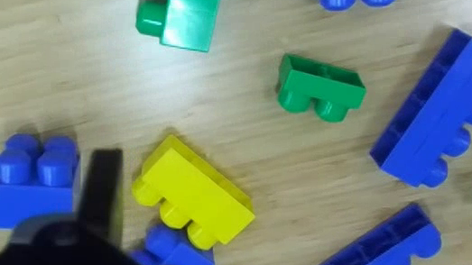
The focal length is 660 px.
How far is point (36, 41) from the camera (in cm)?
52.9
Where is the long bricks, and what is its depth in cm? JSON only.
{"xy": [446, 116], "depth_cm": 53.0}
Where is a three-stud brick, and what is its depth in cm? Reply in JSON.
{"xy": [196, 189], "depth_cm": 54.3}
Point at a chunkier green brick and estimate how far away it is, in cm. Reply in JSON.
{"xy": [193, 7], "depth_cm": 49.1}
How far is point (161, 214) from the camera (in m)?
0.562
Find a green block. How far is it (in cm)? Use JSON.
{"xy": [322, 88], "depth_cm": 51.4}
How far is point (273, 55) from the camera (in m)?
0.538
